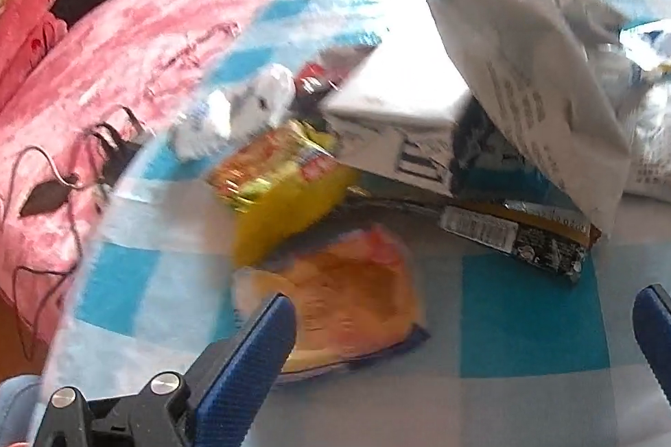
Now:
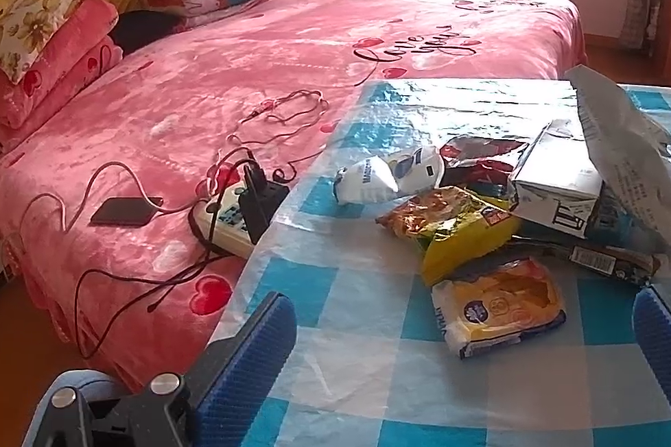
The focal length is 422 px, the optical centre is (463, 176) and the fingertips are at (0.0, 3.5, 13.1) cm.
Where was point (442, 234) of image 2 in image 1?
[248, 199]
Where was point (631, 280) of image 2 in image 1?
[547, 263]
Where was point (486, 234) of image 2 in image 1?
[302, 195]
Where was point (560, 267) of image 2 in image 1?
[435, 241]
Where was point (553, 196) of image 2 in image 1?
[391, 127]
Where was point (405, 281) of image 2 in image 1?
[222, 267]
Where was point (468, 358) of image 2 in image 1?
[276, 393]
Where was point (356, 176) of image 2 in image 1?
[187, 125]
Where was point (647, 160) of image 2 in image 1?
[539, 46]
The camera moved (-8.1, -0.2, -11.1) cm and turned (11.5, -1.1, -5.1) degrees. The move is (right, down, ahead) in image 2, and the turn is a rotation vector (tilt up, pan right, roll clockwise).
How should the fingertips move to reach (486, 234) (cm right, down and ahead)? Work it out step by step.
Match in image 1: (302, 195)
Lens distortion: small
Without the rotation = (302, 195) rotated by (-11.5, 1.1, 5.1) degrees = (302, 267)
Parallax in x = 302 - 486 = -184 px
Pixels from centre = 302 - 463 = -161 px
Depth = (focal length * move right - pixels from centre * move ahead) / parallax = (422 * (-8.1) - (-161) * (-11.1)) / (-184) = (-3418.2 - 1787.1) / (-184) = -5205.3 / (-184) = 28.3 cm
Right of the camera = (x - centre x) * depth / focal length = (486 - 463) * 28.3 / 422 = 1.5 cm
Down from the camera = (y - centre y) * depth / focal length = (234 - 176) * 28.3 / 422 = 3.9 cm
Offset = (right, down, depth) - fingertips = (1.5, 3.9, 28.3) - (0.0, 3.5, 13.1) = (1.5, 0.4, 15.2) cm
Between the fingers? no
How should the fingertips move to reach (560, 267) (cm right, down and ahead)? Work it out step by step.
Match in image 1: (435, 241)
Lens distortion: small
Without the rotation = (435, 241) rotated by (-11.5, 1.1, 5.1) degrees = (432, 329)
Parallax in x = 432 - 560 = -128 px
Pixels from centre = 432 - 463 = -31 px
Depth = (focal length * move right - pixels from centre * move ahead) / parallax = (422 * (-8.1) - (-31) * (-11.1)) / (-128) = (-3418.2 - 344.1) / (-128) = -3762.3 / (-128) = 29.4 cm
Right of the camera: about 7.0 cm
Down from the camera: about 6.6 cm
Offset = (right, down, depth) - fingertips = (7.0, 6.6, 29.4) - (0.0, 3.5, 13.1) = (7.0, 3.1, 16.3) cm
Between the fingers? no
